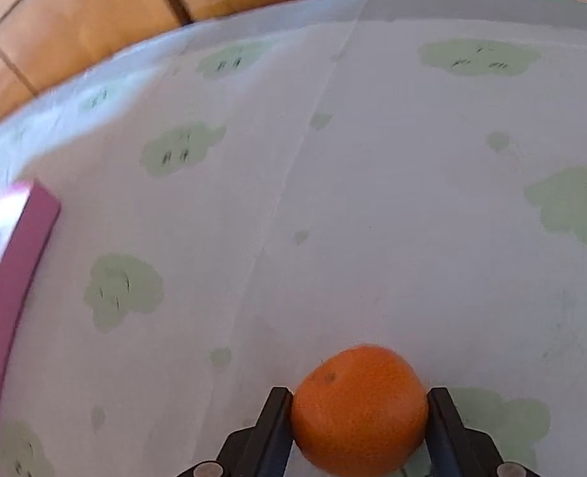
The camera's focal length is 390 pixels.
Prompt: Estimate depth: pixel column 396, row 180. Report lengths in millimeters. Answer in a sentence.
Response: Its depth is about 171 mm.

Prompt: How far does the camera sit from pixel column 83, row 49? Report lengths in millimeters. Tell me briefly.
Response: Somewhere near 456 mm.

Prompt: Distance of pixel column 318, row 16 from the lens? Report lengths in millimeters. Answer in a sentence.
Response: That's 281 mm.

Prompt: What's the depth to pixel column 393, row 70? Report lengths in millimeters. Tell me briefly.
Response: Roughly 213 mm.

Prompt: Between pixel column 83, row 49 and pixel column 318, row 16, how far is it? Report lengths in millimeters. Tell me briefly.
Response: Best guess: 379 mm.

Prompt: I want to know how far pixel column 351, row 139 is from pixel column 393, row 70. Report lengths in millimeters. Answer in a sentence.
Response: The distance is about 61 mm.

